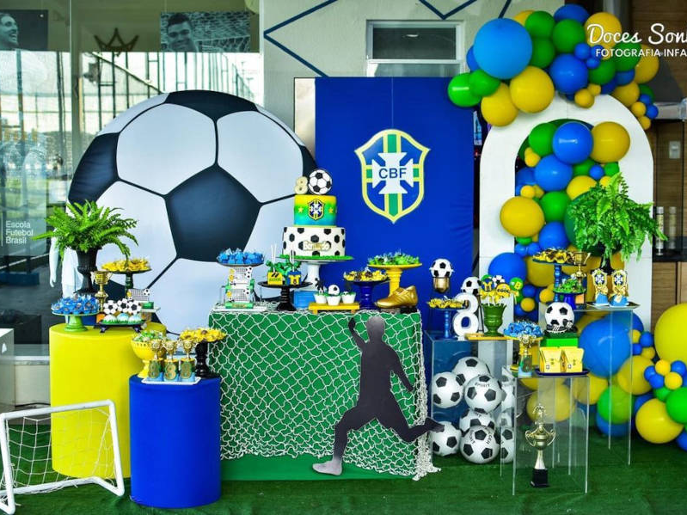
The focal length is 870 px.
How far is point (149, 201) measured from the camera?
6.14 metres

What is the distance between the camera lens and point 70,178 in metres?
7.30

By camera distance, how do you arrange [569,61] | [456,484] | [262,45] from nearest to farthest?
[456,484]
[569,61]
[262,45]

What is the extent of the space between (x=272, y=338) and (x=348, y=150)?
1.89 metres

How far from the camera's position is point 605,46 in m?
6.05

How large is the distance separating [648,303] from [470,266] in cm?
131

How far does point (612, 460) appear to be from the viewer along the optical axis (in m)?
5.57

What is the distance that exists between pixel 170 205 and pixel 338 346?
171cm

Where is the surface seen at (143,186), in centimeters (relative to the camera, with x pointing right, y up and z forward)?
(-141, 50, 617)

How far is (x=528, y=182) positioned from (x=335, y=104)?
156 centimetres

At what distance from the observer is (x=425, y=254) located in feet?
21.7

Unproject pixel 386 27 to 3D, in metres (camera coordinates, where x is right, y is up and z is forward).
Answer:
(0.36, 1.94, 7.37)

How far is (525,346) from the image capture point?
16.7 ft

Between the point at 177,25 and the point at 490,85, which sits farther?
the point at 177,25

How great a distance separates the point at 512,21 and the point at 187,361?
3199 millimetres

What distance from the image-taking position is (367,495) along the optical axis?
4944 millimetres

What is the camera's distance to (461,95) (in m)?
6.45

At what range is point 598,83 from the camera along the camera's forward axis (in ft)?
20.3

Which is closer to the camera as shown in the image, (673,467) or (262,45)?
(673,467)

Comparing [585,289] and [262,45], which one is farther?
[262,45]

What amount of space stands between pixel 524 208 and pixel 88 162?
314 cm

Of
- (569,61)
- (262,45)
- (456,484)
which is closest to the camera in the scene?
(456,484)

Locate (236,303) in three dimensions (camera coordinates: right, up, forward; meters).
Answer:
(-0.65, -0.28, 5.36)
